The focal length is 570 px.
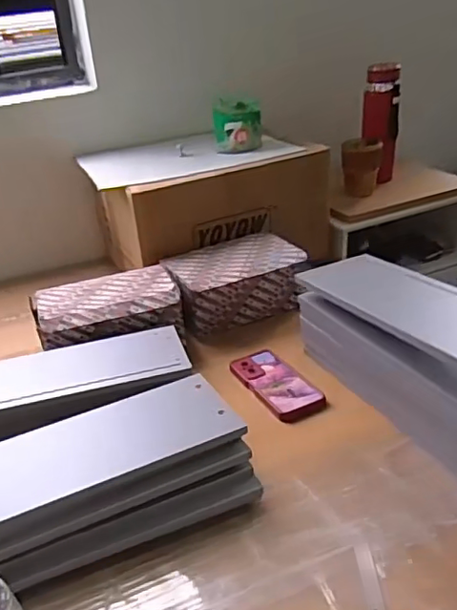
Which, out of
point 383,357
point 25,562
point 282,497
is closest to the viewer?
point 25,562

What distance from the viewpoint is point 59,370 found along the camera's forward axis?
88.1 cm

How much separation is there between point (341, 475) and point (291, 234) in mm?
671

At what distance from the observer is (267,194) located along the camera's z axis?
1206 mm

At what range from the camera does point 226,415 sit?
682 millimetres

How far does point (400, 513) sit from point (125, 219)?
2.467 ft

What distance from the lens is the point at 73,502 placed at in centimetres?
58.8

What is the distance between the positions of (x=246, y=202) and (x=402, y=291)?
0.457 metres

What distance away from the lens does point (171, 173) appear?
1167 mm

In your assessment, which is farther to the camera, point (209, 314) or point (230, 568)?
point (209, 314)

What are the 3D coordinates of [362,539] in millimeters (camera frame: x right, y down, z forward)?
(145, 256, 602)

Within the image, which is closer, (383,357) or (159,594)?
(159,594)

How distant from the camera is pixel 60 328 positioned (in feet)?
2.959

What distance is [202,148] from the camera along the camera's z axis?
1.316 metres

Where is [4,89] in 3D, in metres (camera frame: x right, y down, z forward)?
(-0.507, -0.480, 1.325)

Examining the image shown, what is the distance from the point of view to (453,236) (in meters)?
1.534

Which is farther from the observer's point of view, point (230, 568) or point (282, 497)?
point (282, 497)

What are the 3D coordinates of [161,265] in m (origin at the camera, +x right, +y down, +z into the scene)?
(-0.126, -0.070, 1.073)

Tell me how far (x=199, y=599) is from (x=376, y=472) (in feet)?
0.891

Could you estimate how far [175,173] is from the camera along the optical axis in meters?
1.161

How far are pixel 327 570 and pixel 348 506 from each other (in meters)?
0.093

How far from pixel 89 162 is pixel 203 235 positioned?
0.327m

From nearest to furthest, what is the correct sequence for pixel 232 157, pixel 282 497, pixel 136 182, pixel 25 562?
1. pixel 25 562
2. pixel 282 497
3. pixel 136 182
4. pixel 232 157
